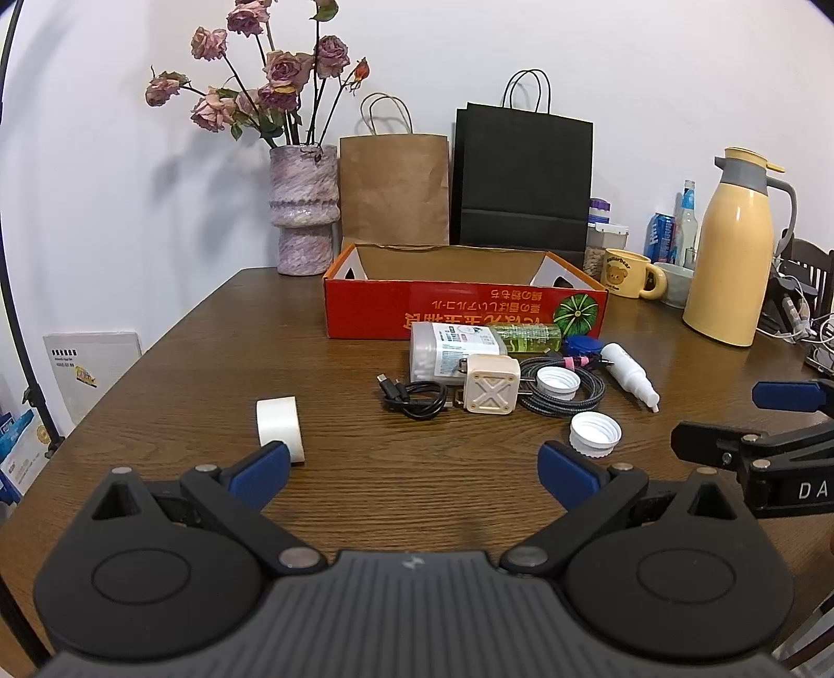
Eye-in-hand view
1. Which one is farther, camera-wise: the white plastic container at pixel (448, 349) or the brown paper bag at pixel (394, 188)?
The brown paper bag.
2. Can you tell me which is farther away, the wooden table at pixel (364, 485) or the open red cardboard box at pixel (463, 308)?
The open red cardboard box.
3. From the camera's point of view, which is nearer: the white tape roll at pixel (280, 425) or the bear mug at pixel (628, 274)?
The white tape roll.
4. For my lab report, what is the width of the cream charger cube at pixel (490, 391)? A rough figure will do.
44 millimetres.
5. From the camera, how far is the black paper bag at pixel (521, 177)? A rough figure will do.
642 millimetres.
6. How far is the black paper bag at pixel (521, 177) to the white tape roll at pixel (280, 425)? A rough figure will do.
614 millimetres.
